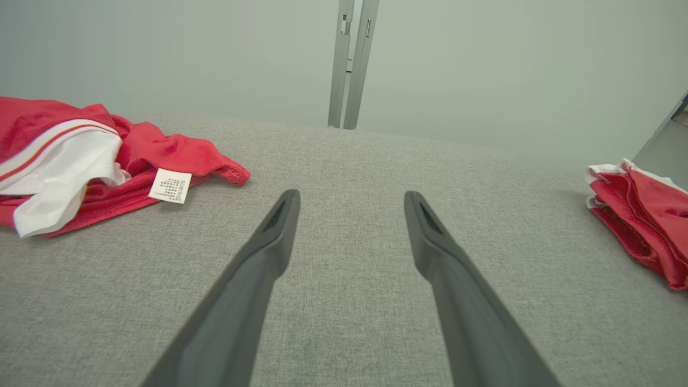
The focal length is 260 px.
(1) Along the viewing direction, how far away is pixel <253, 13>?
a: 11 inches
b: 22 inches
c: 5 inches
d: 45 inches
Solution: b
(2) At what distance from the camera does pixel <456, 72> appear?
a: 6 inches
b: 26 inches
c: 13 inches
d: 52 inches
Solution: b
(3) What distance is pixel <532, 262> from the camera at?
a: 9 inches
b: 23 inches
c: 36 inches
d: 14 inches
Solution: a
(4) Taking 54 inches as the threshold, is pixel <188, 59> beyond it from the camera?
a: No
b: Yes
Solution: a
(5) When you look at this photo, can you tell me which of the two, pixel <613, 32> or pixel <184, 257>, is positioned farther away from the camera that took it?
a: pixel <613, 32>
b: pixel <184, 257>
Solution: a
